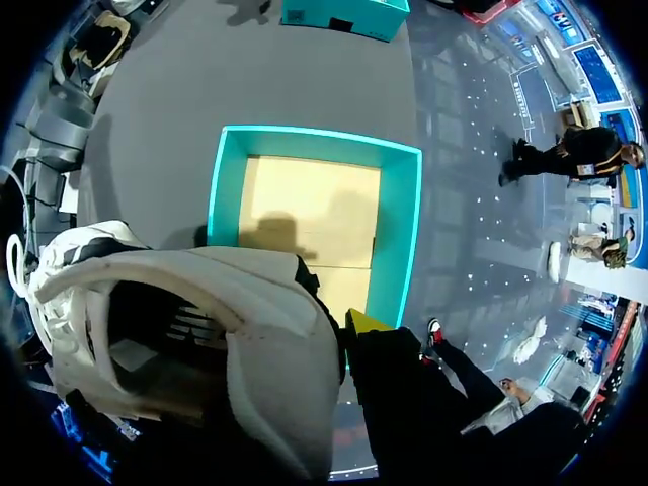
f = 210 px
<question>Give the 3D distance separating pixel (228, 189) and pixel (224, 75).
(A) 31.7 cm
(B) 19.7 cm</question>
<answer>(A) 31.7 cm</answer>
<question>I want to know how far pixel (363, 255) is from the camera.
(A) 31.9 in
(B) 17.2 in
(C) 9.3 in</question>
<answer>(B) 17.2 in</answer>
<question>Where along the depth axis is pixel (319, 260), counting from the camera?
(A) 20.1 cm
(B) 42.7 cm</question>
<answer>(B) 42.7 cm</answer>
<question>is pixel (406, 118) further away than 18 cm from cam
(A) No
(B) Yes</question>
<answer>(B) Yes</answer>
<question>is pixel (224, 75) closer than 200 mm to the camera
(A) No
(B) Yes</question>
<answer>(A) No</answer>
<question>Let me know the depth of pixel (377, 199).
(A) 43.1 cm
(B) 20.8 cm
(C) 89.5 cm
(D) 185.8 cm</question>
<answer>(A) 43.1 cm</answer>
